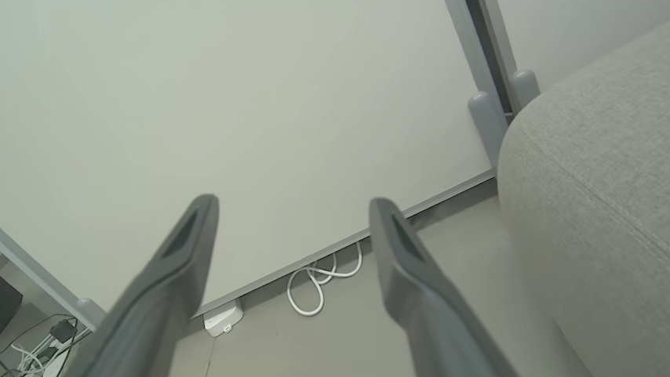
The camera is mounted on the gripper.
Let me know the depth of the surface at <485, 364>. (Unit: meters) 0.063
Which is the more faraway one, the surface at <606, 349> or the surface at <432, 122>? surface at <432, 122>
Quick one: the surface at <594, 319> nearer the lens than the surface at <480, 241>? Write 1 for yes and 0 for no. 1
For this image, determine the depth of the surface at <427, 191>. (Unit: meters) 0.793
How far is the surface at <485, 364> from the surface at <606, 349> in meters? 0.317
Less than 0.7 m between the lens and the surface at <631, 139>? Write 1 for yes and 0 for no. 1
